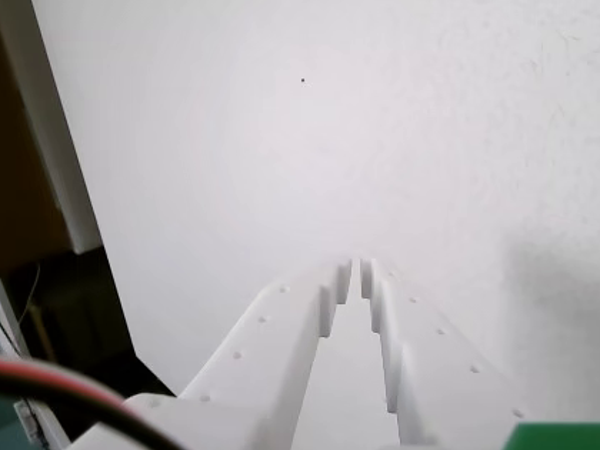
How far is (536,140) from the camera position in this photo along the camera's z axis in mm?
119

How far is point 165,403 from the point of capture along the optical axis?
81 millimetres

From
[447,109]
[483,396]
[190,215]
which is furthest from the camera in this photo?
[190,215]

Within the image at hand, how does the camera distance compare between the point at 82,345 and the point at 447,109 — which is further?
the point at 82,345

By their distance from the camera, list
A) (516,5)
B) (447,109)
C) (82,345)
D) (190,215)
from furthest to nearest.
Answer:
1. (82,345)
2. (190,215)
3. (447,109)
4. (516,5)

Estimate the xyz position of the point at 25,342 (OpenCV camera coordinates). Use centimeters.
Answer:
(-161.3, 68.5, 309.3)

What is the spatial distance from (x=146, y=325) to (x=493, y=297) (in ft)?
1.308

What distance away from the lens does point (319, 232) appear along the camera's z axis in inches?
8.22

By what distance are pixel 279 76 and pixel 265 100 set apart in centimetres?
1.7

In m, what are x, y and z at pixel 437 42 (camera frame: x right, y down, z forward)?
(0.037, -0.050, 0.130)

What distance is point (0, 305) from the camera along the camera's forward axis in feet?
10.666

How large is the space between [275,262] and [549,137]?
15.7 cm

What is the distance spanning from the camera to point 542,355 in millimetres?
142

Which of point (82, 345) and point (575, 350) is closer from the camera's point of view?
point (575, 350)

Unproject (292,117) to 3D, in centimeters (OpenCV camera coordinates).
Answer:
(-0.3, -4.2, 19.4)

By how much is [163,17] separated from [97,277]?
302.2 cm

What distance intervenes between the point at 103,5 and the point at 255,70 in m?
0.152

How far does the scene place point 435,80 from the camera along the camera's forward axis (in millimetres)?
135

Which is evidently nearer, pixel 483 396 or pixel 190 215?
pixel 483 396

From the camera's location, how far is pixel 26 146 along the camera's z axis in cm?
70.5

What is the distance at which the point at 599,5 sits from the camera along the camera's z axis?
9.7 cm

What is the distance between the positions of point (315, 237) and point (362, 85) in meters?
0.076

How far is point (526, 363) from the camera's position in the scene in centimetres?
14.8
